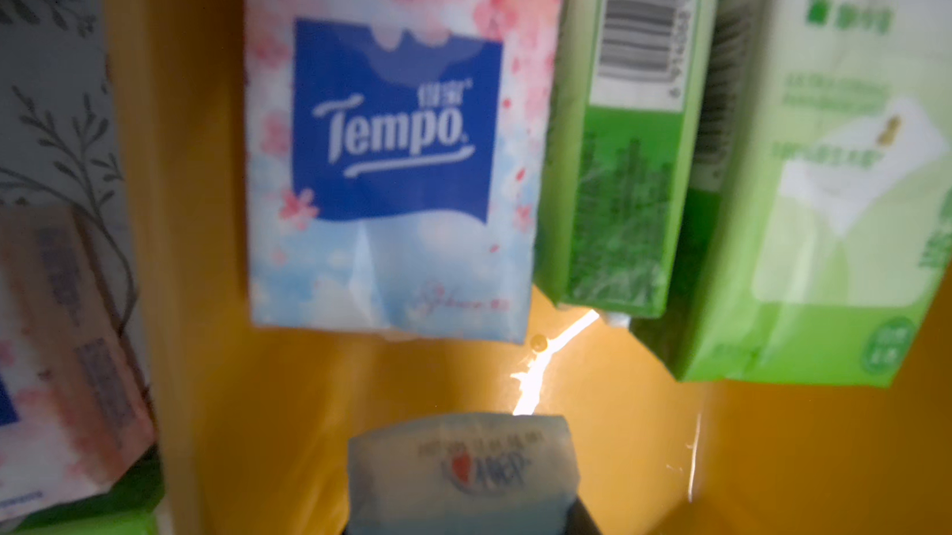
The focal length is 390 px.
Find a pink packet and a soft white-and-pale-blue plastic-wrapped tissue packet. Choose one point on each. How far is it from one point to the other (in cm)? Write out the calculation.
Pink packet: at (31, 423), depth ~ 9.5 cm
Soft white-and-pale-blue plastic-wrapped tissue packet: at (461, 486), depth ~ 6.3 cm
Offset across the image ~ 10.6 cm
Depth offset = 9.5 - 6.3 = 3.2 cm
Distance = sqrt(offset across the image**2 + depth offset**2) = sqrt(10.6**2 + 3.2**2) = 11.1 cm
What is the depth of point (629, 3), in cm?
5.9
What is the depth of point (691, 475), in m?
0.141
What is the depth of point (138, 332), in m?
0.122
